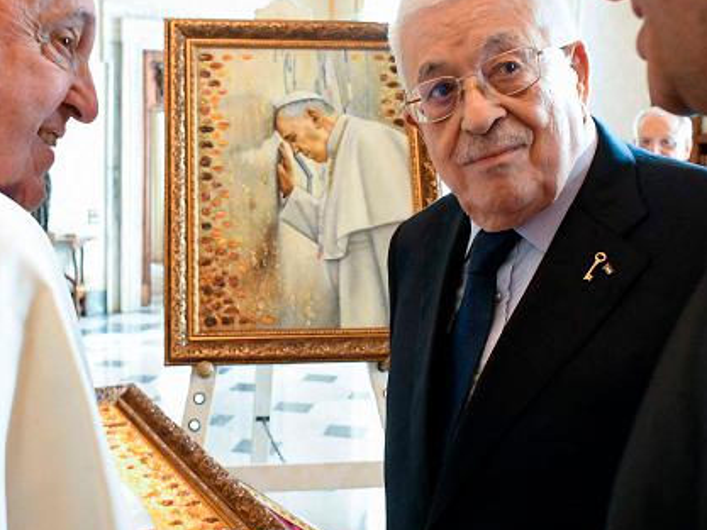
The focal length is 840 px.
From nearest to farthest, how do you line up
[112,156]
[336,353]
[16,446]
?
[16,446] < [336,353] < [112,156]

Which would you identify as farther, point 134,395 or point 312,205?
point 312,205

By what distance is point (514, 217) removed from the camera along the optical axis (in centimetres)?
174

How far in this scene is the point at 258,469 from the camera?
12.1ft

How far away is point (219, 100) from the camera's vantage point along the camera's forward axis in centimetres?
377

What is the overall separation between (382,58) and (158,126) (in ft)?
21.3

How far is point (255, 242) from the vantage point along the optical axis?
3731mm

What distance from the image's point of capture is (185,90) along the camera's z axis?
3742 millimetres

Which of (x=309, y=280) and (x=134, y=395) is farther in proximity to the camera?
(x=309, y=280)

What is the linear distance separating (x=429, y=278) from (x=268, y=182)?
2022 millimetres

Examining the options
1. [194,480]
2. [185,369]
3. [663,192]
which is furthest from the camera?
[185,369]

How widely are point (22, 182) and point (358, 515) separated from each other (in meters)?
3.30

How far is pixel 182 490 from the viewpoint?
200 cm

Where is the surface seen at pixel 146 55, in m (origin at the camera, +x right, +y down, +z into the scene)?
(-2.42, -2.46, 9.54)

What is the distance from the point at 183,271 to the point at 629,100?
5.24 metres

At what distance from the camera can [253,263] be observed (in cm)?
371

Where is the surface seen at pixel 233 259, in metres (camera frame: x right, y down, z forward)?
(-0.53, -0.02, 3.68)

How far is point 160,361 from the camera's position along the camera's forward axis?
7.77 m

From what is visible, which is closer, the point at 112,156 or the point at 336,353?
the point at 336,353

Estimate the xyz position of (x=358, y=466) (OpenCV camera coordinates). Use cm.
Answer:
(1, 88, 377)

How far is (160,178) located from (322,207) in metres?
6.43

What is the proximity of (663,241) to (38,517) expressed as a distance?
1.12 meters

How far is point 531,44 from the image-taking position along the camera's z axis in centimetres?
177
